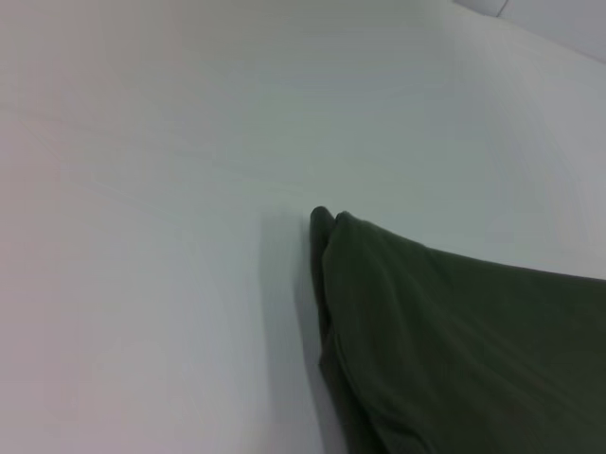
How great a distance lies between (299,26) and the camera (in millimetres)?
559

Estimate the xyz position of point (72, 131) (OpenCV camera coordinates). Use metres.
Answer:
(-0.121, -0.053, 0.313)

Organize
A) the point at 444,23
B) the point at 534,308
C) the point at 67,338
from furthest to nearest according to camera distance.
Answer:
the point at 444,23
the point at 534,308
the point at 67,338

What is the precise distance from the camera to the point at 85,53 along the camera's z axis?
0.372 m

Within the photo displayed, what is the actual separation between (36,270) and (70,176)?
0.064 m

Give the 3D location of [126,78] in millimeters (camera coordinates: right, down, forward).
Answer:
(-109, -97, 371)

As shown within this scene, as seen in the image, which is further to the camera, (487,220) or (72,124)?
(487,220)

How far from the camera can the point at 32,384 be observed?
8.14 inches

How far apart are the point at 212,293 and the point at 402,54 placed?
443mm

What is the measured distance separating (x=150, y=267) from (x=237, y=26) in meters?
0.302

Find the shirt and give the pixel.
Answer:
[454,340]

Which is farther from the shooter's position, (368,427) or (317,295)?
(317,295)

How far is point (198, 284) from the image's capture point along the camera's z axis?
0.891ft

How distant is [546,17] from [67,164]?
2.916 feet

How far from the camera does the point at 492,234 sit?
0.421m

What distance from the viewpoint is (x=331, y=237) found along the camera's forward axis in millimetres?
319

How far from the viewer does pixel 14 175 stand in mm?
274

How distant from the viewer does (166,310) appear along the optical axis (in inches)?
9.97
